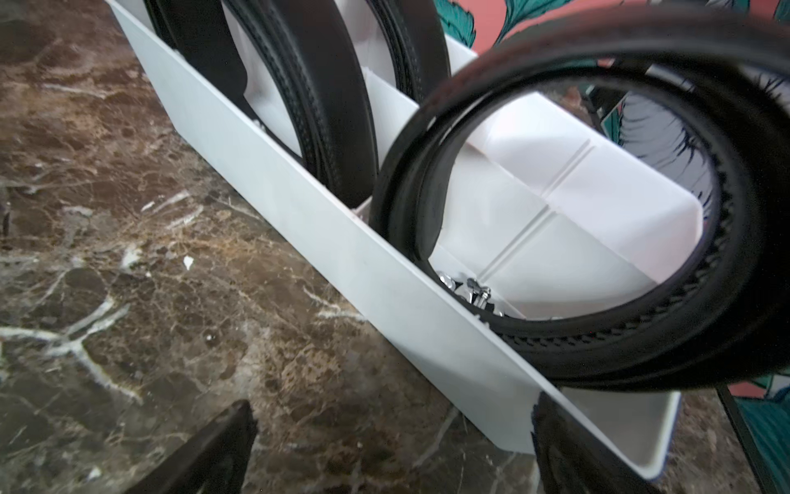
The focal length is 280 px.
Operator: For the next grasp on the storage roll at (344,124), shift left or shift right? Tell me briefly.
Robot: From what I can see, left.
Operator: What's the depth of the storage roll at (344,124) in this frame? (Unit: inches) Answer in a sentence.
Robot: I'd say 5.1 inches.
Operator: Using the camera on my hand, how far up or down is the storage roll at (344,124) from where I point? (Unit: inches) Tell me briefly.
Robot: Roughly 3.2 inches up.
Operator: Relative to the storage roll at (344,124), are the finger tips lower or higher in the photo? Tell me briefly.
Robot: In the photo, the finger tips appear lower than the storage roll at (344,124).
